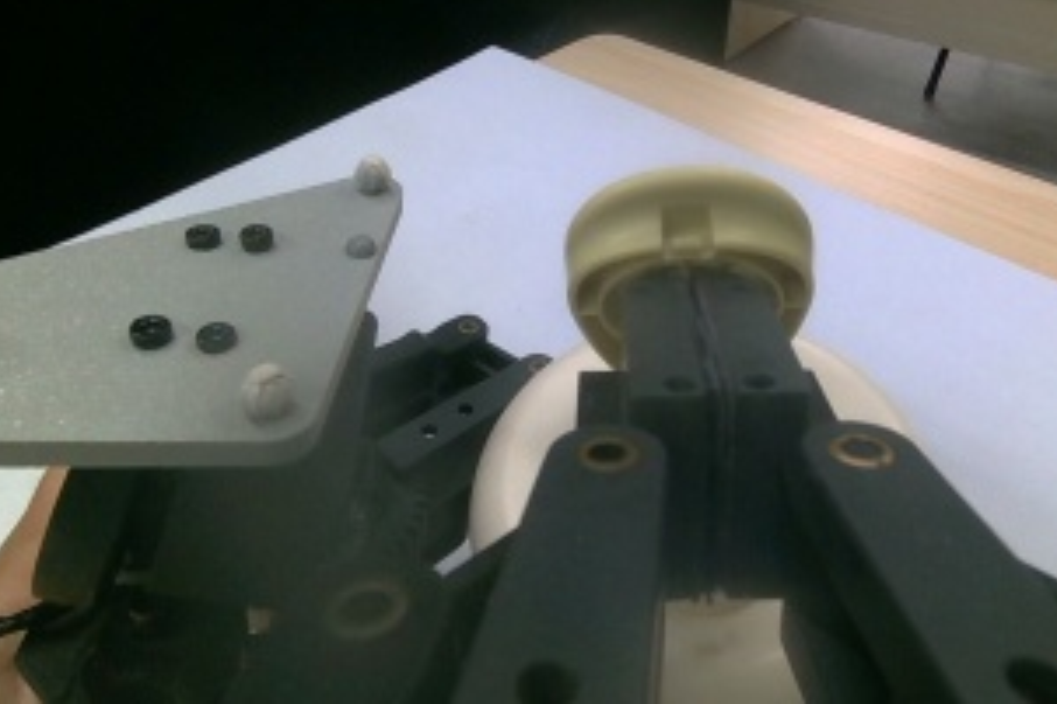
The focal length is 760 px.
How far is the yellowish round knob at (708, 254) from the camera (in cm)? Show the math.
Real size ≈ 3.5 cm
Edge pixels: (568, 277), (810, 238)
Size in pixels = √((810 - 568)² + (277 - 238)²) = 245 px
Depth = focal length × real size / size in pixels = 760 × 3.5 / 245 = 10.9 cm
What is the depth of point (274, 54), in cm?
71.8
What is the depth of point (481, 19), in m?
0.888
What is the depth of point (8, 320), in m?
0.087
